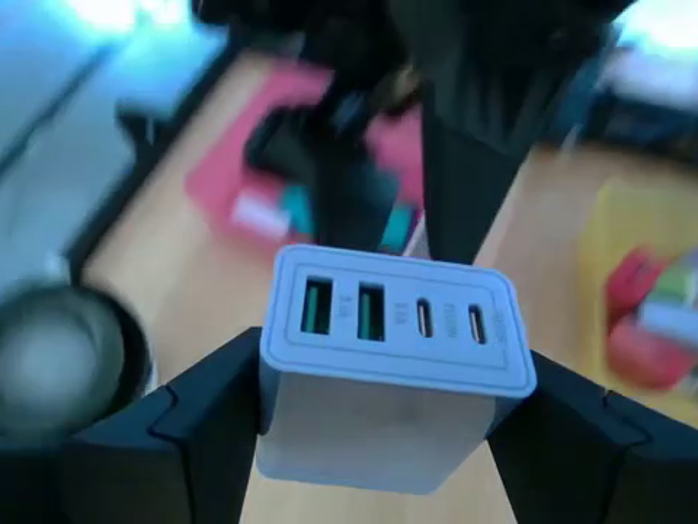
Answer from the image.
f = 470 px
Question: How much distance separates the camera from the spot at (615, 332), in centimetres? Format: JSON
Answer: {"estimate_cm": 37.5}

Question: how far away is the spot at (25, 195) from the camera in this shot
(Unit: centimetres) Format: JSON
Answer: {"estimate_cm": 158.1}

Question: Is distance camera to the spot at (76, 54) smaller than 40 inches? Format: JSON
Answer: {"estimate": false}

